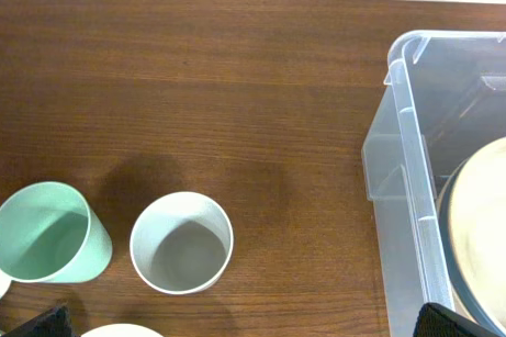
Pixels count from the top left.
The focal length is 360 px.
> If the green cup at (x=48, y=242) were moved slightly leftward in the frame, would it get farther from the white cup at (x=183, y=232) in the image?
Yes
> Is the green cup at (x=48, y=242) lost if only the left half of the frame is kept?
No
